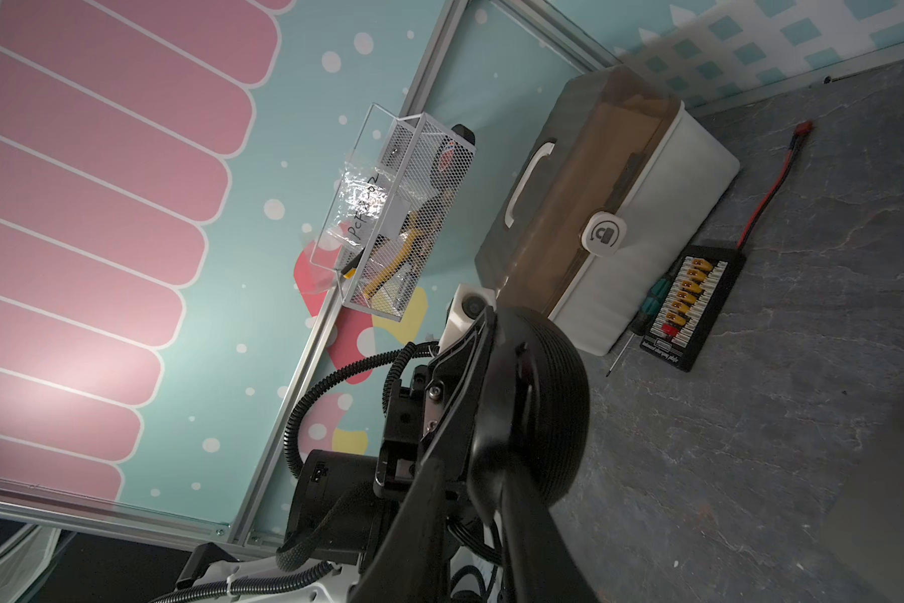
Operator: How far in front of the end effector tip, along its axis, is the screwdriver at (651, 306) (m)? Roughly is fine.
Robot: Around 0.35 m
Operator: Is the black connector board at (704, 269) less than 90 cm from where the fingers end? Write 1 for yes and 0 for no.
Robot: 1
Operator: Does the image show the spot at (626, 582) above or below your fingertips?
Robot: Below
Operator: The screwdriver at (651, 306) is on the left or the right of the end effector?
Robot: Right
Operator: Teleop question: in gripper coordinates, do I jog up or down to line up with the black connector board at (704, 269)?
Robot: Down
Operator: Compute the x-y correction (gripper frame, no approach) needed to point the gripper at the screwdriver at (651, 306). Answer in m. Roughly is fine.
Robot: 0.24 m to the right, 0.14 m down
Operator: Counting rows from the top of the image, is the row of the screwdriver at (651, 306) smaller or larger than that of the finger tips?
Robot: Smaller
